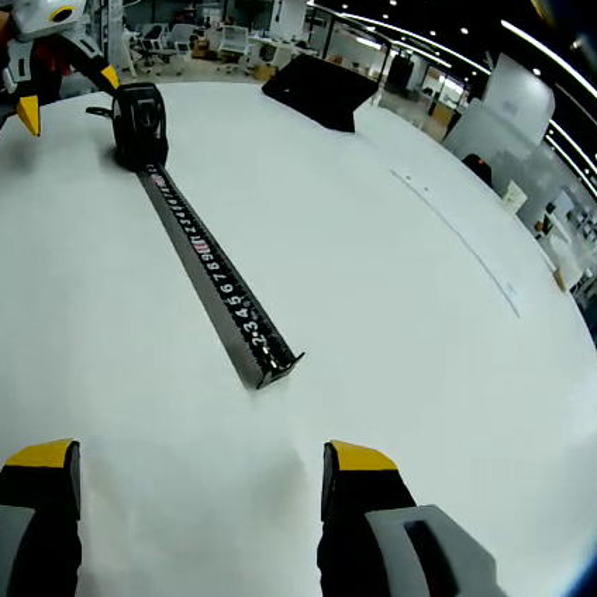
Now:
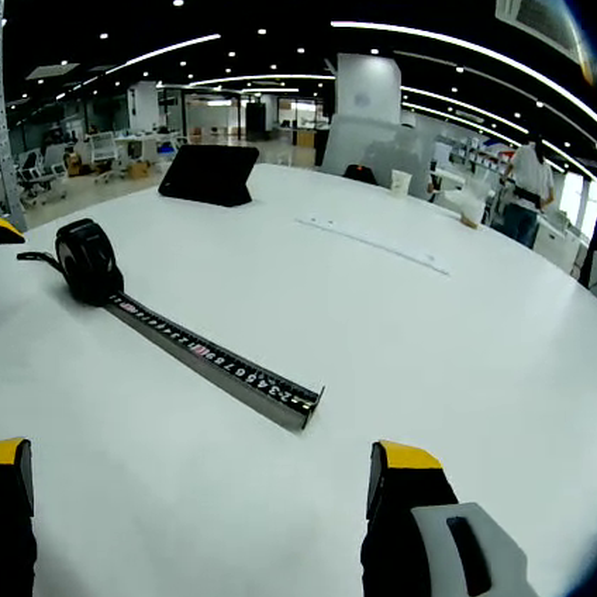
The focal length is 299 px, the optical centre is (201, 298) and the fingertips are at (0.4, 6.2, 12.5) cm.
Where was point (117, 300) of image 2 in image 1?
[152, 170]
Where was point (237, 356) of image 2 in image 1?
[233, 269]
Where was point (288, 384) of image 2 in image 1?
[270, 328]
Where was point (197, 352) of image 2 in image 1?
[197, 248]
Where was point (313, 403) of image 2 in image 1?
[283, 366]
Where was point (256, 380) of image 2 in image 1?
[239, 306]
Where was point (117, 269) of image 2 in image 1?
[165, 140]
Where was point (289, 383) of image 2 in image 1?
[271, 327]
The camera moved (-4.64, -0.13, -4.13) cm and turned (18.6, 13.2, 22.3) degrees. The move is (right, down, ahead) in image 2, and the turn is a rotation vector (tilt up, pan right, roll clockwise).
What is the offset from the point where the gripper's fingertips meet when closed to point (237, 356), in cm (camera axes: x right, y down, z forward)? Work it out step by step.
In image 1: (233, 269)
Lens distortion: small
Corrected for the turn = (233, 269) rotated by (-18.6, -13.2, -22.3) degrees = (170, 369)
Disparity in x = 170 − 237 = -67 px
Pixels from centre = 170 − 201 = -31 px
Depth = (focal length × move right − pixels from centre × move ahead) / disparity = (299 × (-4.64) − (-31) × (-4.13)) / (-67) = (-1387.36 − 128.03) / (-67) = -1515.39 / (-67) = 22.6 cm
Right of the camera = (x − centre x) × depth / focal length = (237 − 201) × 22.6 / 299 = 2.7 cm
Down from the camera = (y − centre y) × depth / focal length = (356 − 298) × 22.6 / 299 = 4.4 cm
Offset = (right, down, depth) − fingertips = (2.7, 4.4, 22.6) − (0.4, 6.2, 12.5) = (2.3, -1.8, 10.1) cm
Between the fingers? no
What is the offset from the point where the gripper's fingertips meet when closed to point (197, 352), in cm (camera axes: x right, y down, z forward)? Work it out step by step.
In image 1: (197, 248)
Lens distortion: small
Corrected for the turn = (197, 248) rotated by (-18.6, -13.2, -22.3) degrees = (127, 363)
Disparity in x = 127 − 197 = -70 px
Pixels from centre = 127 − 201 = -74 px
Depth = (focal length × move right − pixels from centre × move ahead) / disparity = (299 × (-4.64) − (-74) × (-4.13)) / (-70) = (-1387.36 − 305.62) / (-70) = -1692.98 / (-70) = 24.2 cm
Right of the camera = (x − centre x) × depth / focal length = (197 − 201) × 24.2 / 299 = -0.3 cm
Down from the camera = (y − centre y) × depth / focal length = (352 − 298) × 24.2 / 299 = 4.4 cm
Offset = (right, down, depth) − fingertips = (-0.3, 4.4, 24.2) − (0.4, 6.2, 12.5) = (-0.7, -1.8, 11.7) cm
Between the fingers? no
